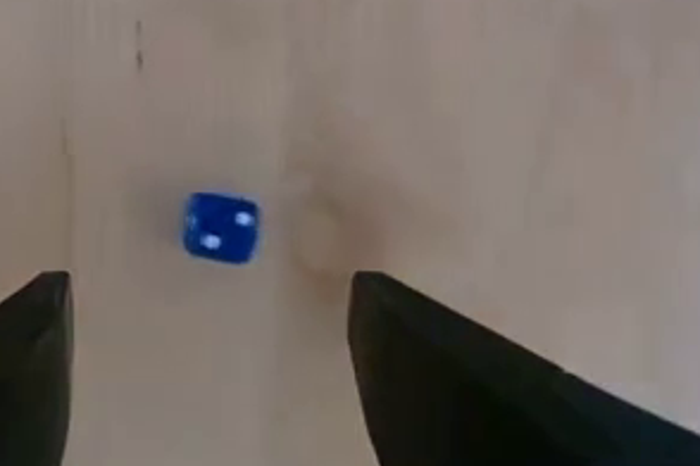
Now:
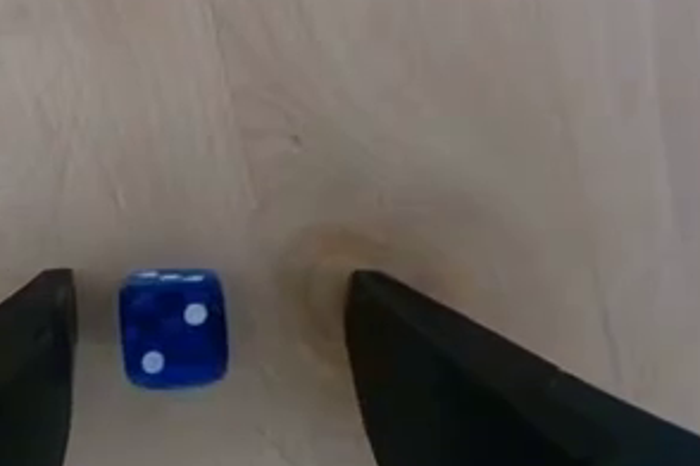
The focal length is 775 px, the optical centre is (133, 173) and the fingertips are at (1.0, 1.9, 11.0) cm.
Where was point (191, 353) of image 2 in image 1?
[237, 241]
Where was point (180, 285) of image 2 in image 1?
[233, 200]
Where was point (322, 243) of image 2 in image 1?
[315, 204]
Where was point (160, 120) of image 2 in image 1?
[242, 104]
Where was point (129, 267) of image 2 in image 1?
[197, 188]
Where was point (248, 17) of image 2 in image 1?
[310, 53]
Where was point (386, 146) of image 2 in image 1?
[366, 154]
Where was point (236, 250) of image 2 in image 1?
[265, 194]
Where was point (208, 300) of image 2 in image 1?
[251, 212]
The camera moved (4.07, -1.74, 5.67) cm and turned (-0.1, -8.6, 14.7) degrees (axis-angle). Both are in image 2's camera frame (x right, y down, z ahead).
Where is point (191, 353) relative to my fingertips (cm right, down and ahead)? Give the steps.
Same point in image 1: (237, 241)
Lens distortion: small
Corrected for the turn = (237, 241) rotated by (0.1, 8.6, -14.7) degrees = (372, 197)
Parallax in x = 372 - 191 = 181 px
Pixels from centre = 372 - 133 = 239 px
Depth = (focal length * move right - pixels from centre * move ahead) / parallax = (775 * 4.07 - 239 * 5.67) / 181 = (3154.25 - 1355.13) / 181 = 1799.12 / 181 = 9.9 cm
Right of the camera = (x - centre x) * depth / focal length = (191 - 133) * 9.9 / 775 = 0.7 cm
Down from the camera = (y - centre y) * depth / focal length = (353 - 173) * 9.9 / 775 = 2.3 cm
From the fingertips = (right, down, depth) - fingertips = (0.7, 2.3, 9.9) - (1.0, 1.9, 11.0) = (-0.3, 0.4, -1.1) cm
Would the fingertips close on that exact spot? yes
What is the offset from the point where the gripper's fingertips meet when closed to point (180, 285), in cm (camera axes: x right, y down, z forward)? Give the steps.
Same point in image 1: (233, 200)
Lens distortion: small
Corrected for the turn = (233, 200) rotated by (0.1, 8.6, -14.7) degrees = (357, 157)
Parallax in x = 357 - 180 = 177 px
Pixels from centre = 357 - 133 = 224 px
Depth = (focal length * move right - pixels from centre * move ahead) / parallax = (775 * 4.07 - 224 * 5.67) / 177 = (3154.25 - 1270.08) / 177 = 1884.17 / 177 = 10.6 cm
Right of the camera = (x - centre x) * depth / focal length = (180 - 133) * 10.6 / 775 = 0.6 cm
Down from the camera = (y - centre y) * depth / focal length = (285 - 173) * 10.6 / 775 = 1.5 cm
From the fingertips = (right, down, depth) - fingertips = (0.6, 1.5, 10.6) - (1.0, 1.9, 11.0) = (-0.4, -0.4, -0.4) cm
Would the fingertips close on that exact spot? yes
